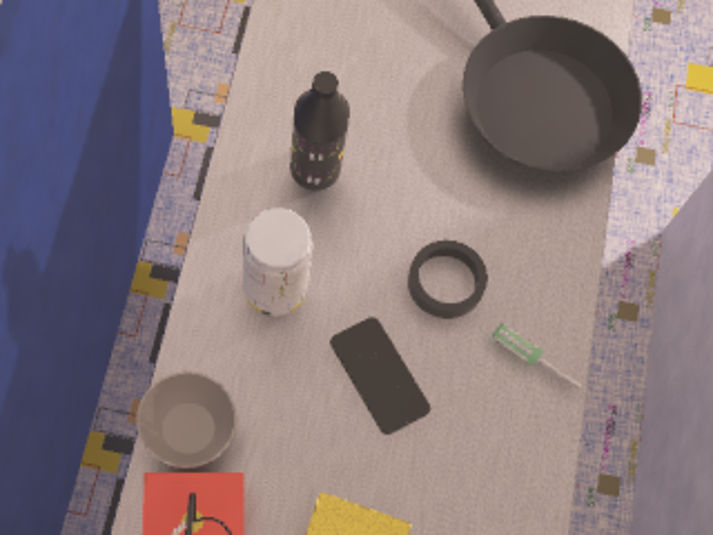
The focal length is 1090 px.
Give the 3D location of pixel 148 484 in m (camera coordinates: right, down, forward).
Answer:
(-0.236, 0.246, 1.212)

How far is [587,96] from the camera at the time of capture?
154.6 centimetres

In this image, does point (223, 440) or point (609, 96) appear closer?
point (223, 440)

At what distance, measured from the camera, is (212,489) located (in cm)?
121.7

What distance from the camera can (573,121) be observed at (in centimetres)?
152.8

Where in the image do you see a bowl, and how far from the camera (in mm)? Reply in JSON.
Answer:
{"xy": [186, 420], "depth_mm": 1304}

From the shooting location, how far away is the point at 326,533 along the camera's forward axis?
122.9 cm

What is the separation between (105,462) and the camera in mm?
1982

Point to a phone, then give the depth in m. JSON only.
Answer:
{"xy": [379, 375], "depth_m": 1.347}

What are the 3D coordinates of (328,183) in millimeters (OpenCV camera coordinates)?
(-37, -109, 1448)

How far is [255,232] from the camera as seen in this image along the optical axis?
4.125ft

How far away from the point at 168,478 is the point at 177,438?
8.4 centimetres

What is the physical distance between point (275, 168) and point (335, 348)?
268 mm

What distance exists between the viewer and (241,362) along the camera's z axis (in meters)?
1.346

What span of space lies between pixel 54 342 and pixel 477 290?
0.655m

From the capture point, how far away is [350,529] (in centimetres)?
123.4

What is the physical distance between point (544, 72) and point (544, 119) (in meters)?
0.075

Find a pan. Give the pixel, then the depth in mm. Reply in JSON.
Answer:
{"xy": [544, 83], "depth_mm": 1549}
